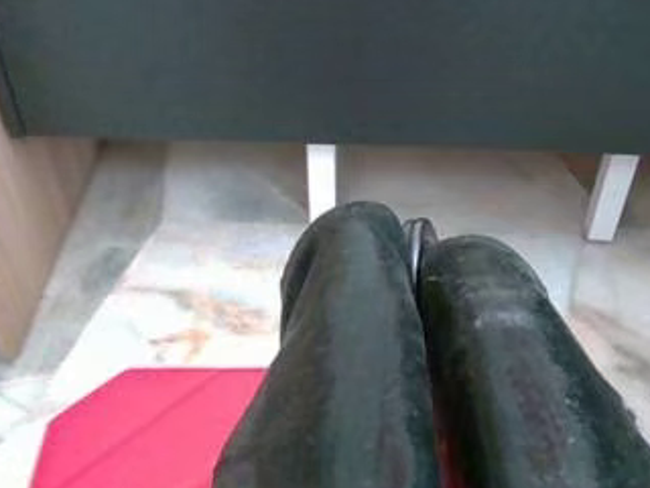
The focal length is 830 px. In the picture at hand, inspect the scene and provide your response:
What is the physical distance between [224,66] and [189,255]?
336mm

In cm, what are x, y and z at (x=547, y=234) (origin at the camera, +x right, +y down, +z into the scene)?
(32.2, -1.4, 117.6)

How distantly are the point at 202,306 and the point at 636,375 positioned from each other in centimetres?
56.1

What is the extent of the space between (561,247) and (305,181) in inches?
15.69

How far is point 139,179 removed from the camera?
4.201ft

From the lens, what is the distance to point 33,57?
2.986 ft

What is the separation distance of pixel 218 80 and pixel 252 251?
0.311 meters

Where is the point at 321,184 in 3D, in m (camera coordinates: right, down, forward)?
(-0.004, -0.083, 1.139)

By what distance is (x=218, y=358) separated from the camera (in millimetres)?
1021

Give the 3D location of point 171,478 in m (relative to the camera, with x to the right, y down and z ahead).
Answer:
(-0.074, 0.114, 0.397)

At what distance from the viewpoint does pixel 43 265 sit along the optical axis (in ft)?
3.586

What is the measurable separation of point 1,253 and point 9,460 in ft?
0.778

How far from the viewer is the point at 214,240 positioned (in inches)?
46.36

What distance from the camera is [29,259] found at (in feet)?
3.447

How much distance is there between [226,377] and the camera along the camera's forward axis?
0.444m

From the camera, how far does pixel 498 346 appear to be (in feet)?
0.216

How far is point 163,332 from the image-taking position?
1.053 metres
